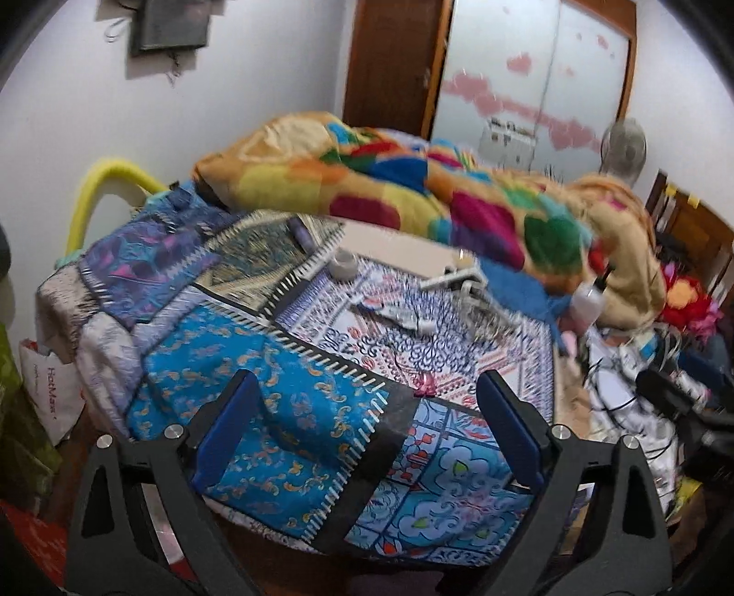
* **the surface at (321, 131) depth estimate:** 67.2cm
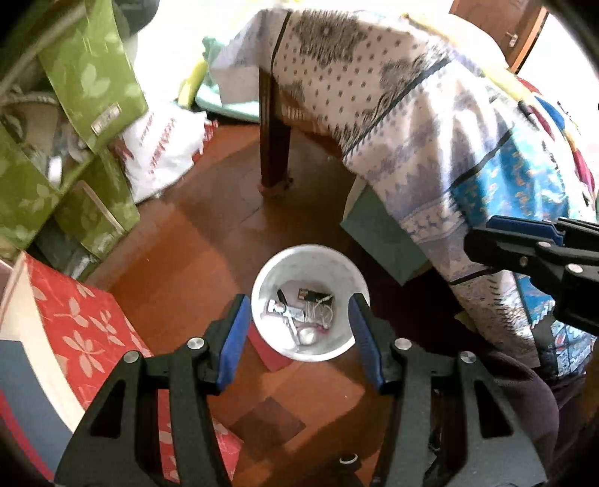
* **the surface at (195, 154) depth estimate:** 64.1cm
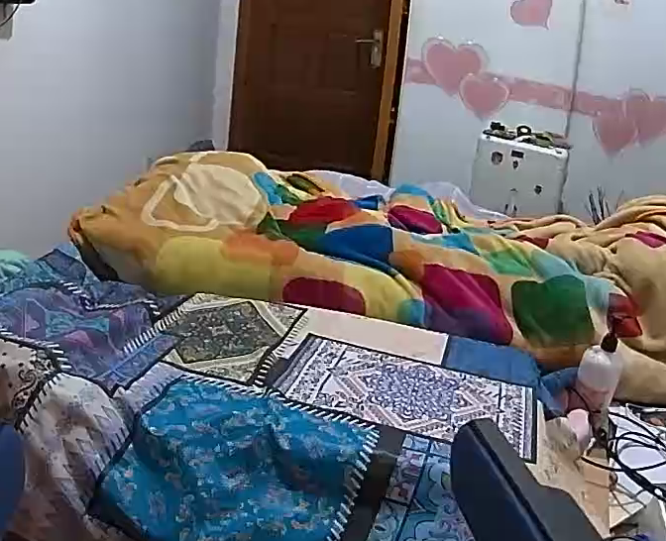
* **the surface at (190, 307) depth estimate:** 90.7cm
